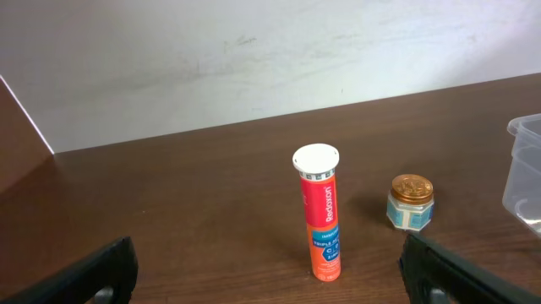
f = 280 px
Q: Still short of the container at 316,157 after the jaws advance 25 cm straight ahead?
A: no
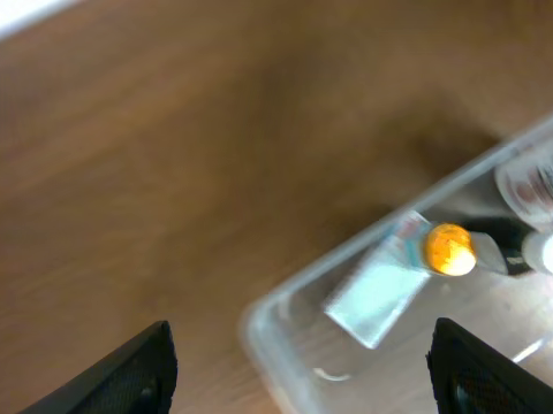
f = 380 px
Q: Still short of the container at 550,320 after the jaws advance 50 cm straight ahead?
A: no
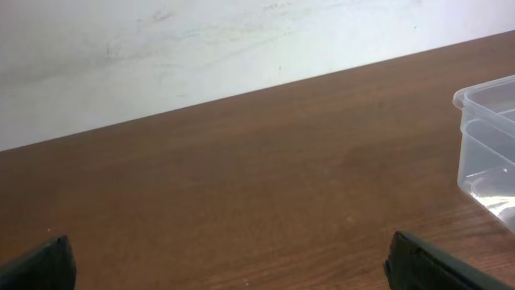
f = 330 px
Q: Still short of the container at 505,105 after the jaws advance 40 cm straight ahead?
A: no
